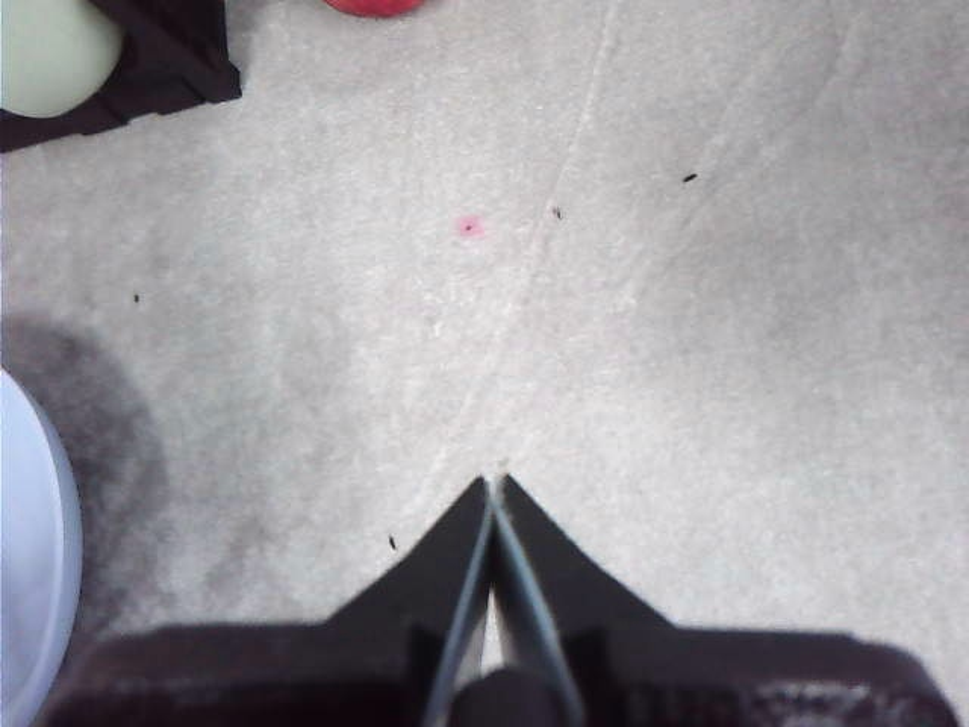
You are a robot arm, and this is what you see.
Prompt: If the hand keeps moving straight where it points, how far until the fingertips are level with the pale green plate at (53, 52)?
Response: about 15.2 cm

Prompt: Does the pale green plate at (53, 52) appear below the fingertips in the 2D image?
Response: no

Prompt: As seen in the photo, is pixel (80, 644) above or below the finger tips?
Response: below

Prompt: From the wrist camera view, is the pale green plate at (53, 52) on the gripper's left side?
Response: yes

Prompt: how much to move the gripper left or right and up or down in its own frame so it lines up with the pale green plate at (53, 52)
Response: 15.8 cm to the left; 8.8 cm up

